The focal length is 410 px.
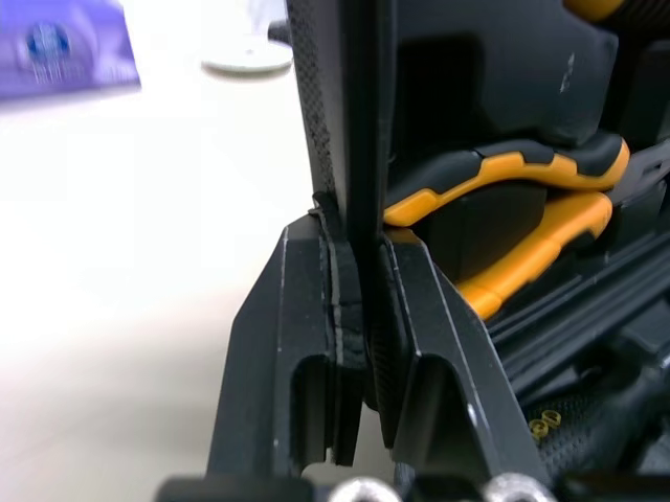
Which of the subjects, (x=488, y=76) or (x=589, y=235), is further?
(x=589, y=235)

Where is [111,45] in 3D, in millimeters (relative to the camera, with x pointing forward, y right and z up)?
(318, -175, 161)

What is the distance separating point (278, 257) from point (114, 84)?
33.9cm

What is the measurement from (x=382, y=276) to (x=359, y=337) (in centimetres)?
1.2

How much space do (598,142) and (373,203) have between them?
0.077m

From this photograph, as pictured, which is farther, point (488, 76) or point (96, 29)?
point (96, 29)

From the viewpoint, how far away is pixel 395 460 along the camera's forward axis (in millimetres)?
68

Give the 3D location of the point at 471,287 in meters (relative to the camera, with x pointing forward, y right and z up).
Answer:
(0.101, 0.034, -0.009)

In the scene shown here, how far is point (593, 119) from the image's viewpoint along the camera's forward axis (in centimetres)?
10.2

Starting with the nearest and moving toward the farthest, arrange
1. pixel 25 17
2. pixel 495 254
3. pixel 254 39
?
1. pixel 495 254
2. pixel 25 17
3. pixel 254 39

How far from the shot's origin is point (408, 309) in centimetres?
6.2

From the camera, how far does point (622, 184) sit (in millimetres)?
122

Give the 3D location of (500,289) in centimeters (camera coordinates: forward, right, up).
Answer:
(10.1, 4.1, -1.0)

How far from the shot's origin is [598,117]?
10.4 cm

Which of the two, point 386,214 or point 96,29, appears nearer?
point 386,214

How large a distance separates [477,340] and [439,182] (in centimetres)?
3.5

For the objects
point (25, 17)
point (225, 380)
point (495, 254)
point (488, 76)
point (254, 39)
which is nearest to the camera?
point (225, 380)

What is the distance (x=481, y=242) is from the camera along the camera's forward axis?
0.099 metres

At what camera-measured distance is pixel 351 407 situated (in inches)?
2.43

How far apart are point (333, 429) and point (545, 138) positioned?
8.1 cm

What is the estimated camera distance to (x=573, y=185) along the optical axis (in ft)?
0.362

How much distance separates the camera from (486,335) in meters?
0.062
